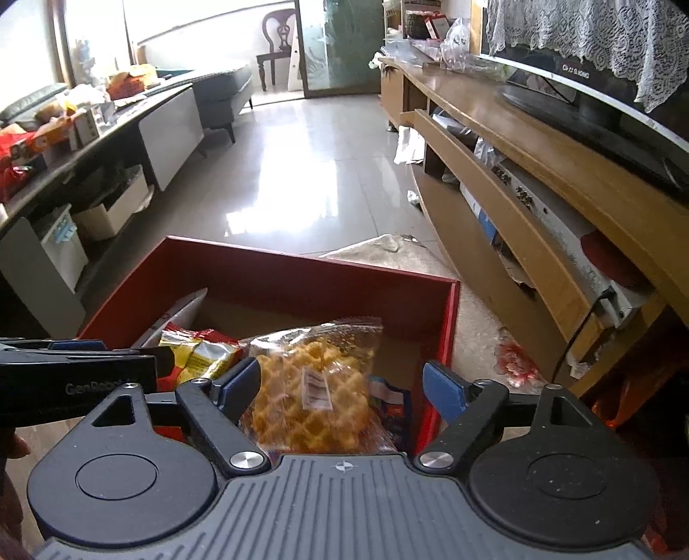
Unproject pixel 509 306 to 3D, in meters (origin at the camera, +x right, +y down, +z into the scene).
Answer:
(0.268, 0.023, 0.472)

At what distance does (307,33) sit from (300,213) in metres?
1.89

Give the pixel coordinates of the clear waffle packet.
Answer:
(315, 387)

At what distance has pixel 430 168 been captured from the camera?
774 millimetres

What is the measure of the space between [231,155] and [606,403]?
1.54m

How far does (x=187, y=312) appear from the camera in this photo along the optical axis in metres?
0.25

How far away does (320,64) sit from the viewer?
2.00m

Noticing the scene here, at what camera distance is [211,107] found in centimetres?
125.2

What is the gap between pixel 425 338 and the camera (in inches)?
9.75

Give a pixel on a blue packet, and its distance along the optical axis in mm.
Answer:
(392,405), 209 mm

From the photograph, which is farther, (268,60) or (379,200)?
(268,60)

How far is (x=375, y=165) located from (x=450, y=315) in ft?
3.47

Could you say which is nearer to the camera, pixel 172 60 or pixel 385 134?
pixel 385 134

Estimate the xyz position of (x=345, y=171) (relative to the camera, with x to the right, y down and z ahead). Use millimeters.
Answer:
(6, -434, 1107)

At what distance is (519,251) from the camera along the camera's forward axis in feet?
1.12

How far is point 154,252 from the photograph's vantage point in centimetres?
26.7

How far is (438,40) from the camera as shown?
84.7 cm

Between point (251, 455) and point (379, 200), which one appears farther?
point (379, 200)
